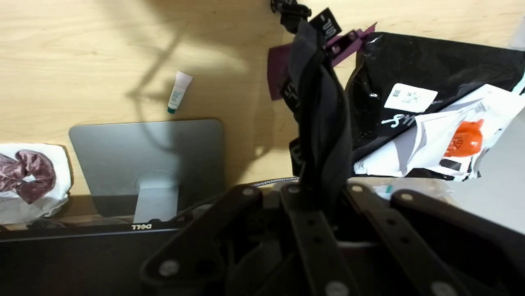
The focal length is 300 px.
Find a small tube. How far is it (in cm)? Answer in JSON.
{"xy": [179, 92], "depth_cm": 47.3}
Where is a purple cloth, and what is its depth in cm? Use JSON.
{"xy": [278, 70], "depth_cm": 48.0}
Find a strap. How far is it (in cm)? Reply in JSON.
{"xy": [322, 102], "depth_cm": 12.7}
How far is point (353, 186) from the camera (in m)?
0.134
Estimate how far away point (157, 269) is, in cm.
8.5
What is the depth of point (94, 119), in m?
0.482
